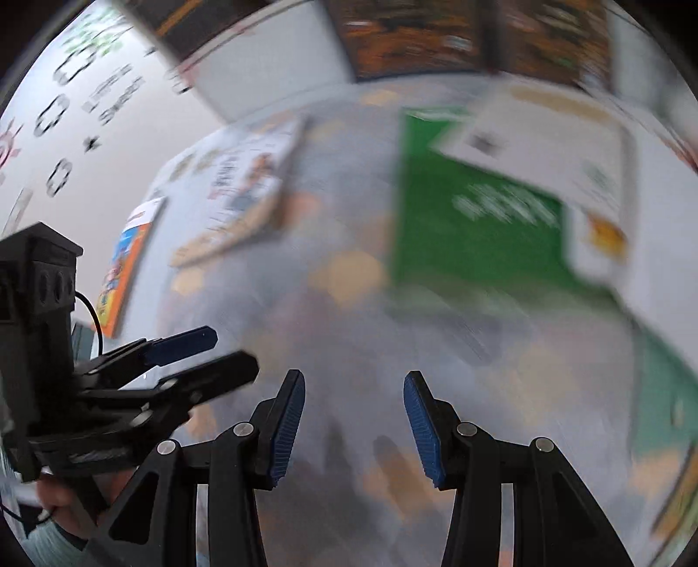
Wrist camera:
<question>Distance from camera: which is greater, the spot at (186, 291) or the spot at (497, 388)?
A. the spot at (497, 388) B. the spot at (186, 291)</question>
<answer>B</answer>
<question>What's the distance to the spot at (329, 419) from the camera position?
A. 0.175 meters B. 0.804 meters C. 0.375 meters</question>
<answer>A</answer>
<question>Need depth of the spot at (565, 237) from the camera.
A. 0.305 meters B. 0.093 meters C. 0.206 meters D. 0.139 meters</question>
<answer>D</answer>
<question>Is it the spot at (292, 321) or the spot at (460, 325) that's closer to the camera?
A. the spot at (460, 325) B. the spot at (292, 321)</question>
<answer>A</answer>
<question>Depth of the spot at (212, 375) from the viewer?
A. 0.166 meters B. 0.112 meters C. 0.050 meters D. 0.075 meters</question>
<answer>B</answer>
